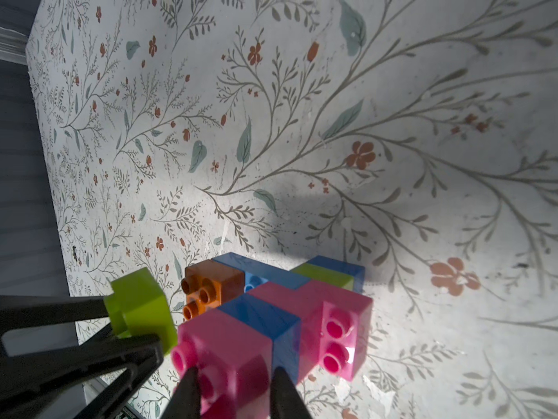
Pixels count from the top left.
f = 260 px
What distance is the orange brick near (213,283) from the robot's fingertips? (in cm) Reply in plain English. Distance from the claw tips to the orange brick near (213,283) is estimated at 5.8 centimetres.
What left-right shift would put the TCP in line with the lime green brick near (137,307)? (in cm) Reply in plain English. For the fingers to line up with the lime green brick near (137,307), the hand should shift 4.5 centimetres to the left.
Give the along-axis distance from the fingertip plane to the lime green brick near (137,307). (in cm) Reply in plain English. Depth-wise, along the approach, the lime green brick near (137,307) lies in front of the fingers by 2.5 centimetres.
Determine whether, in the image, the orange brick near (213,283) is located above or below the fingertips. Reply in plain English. The orange brick near (213,283) appears above the fingertips in the image.
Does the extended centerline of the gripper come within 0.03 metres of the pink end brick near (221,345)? yes
